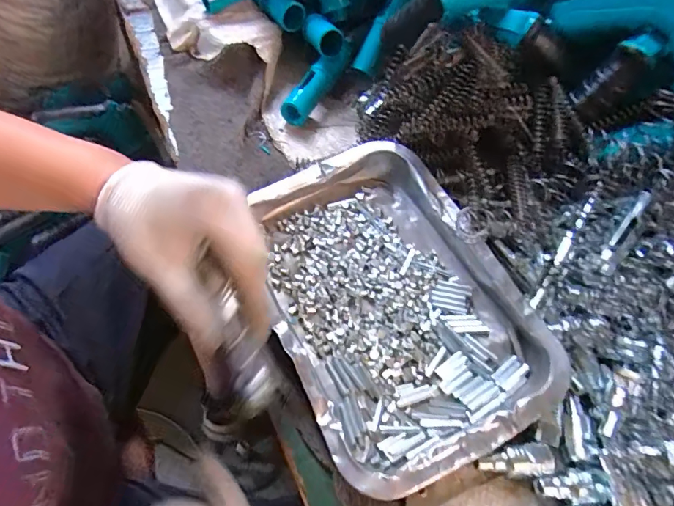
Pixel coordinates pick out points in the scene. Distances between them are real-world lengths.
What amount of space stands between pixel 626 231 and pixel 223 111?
0.387 m

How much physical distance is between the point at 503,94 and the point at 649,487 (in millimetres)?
294

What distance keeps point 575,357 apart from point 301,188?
257mm

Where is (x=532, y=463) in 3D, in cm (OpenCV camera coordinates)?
(13.3, 14.3, 31.6)

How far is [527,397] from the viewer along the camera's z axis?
32.9 centimetres

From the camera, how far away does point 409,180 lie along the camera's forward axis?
41.7 cm

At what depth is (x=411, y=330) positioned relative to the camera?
365 millimetres

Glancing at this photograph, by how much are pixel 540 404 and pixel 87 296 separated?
0.463m

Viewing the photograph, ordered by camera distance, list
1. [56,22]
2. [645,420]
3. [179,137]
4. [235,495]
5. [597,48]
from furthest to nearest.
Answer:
[56,22] → [179,137] → [597,48] → [645,420] → [235,495]

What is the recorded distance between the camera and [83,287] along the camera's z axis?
0.502 m

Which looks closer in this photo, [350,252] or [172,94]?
[350,252]

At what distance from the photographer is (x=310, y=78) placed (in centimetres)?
48.4

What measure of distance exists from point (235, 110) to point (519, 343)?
35.4 centimetres

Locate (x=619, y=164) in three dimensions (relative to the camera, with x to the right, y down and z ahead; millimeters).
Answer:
(216, -68, 359)

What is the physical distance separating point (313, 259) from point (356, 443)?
15.1 centimetres

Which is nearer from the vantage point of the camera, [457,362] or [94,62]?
[457,362]

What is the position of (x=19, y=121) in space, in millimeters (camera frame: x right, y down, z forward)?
(-224, -93, 309)

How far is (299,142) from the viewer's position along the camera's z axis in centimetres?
46.5

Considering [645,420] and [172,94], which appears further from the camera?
[172,94]

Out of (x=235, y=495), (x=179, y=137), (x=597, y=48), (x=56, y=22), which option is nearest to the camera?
(x=235, y=495)

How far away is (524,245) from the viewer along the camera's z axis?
1.349 feet

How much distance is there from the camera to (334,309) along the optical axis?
0.370m

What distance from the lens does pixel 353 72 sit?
495 millimetres
